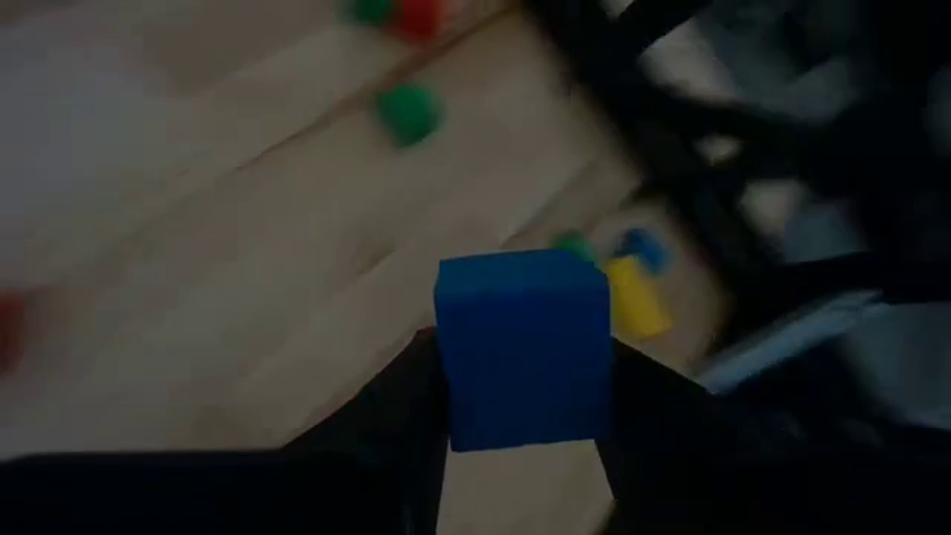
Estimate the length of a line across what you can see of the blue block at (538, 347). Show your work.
True span ≈ 3.0 cm
Opposite edges: (441, 355), (610, 342)
Span in pixels = √((610 - 441)² + (355 - 342)²) = 169 px
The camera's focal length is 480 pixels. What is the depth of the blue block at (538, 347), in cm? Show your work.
Distance = focal length × true span / span in pixels = 480 × 3.0 / 169 = 8.5 cm
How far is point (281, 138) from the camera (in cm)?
28.9
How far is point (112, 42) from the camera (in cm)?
25.7
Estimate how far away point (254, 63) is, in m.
0.290
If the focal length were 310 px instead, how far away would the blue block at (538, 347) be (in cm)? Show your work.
Distance = focal length × true span / span in pixels = 310 × 3.0 / 169 = 5.5 cm
